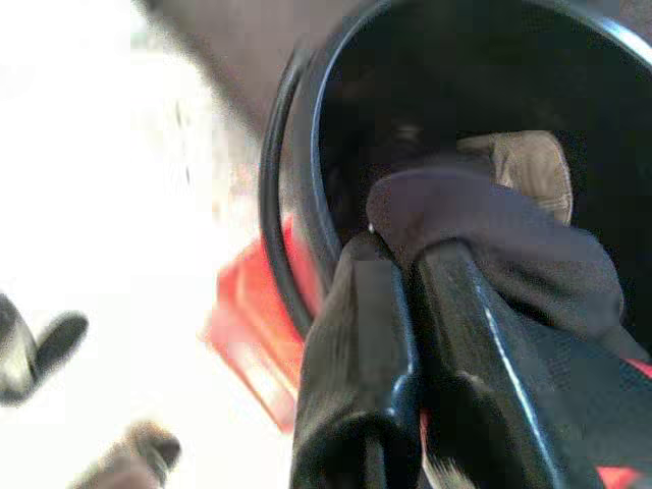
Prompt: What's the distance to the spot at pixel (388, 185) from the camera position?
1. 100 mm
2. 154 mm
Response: 1. 100 mm

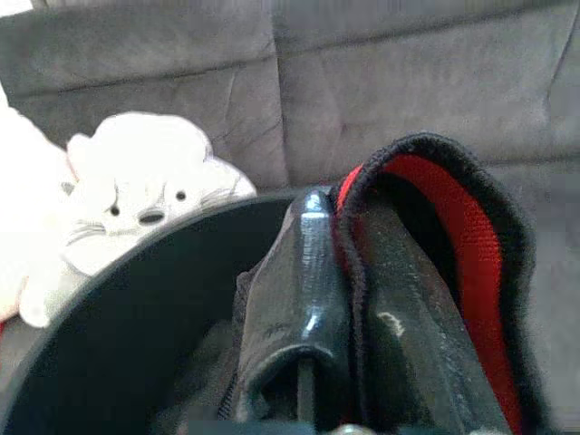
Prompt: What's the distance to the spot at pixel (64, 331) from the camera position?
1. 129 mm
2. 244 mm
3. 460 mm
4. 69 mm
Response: 2. 244 mm

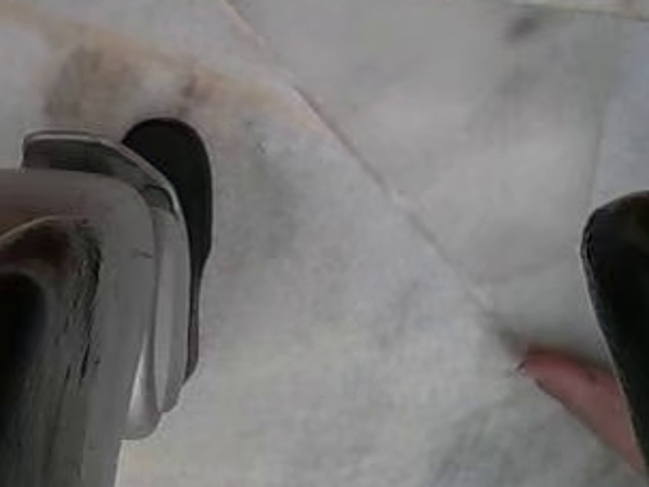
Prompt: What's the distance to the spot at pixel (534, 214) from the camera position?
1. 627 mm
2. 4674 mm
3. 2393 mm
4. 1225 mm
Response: 1. 627 mm

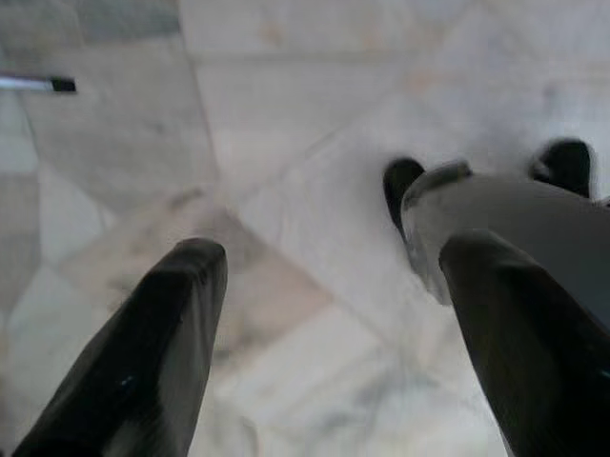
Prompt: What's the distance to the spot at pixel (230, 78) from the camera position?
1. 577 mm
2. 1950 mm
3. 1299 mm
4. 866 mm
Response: 1. 577 mm

